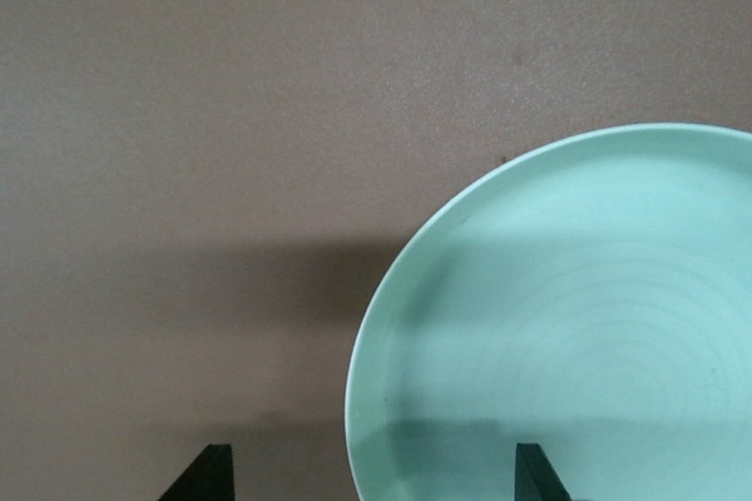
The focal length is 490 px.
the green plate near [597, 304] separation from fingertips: 90 mm.
